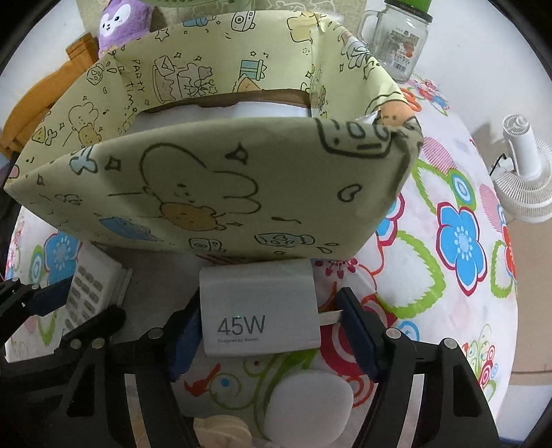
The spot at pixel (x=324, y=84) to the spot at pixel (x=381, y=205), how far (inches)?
3.8
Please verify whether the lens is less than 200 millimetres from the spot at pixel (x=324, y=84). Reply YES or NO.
YES
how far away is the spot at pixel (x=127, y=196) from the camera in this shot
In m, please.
0.051
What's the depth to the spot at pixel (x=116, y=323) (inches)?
3.7
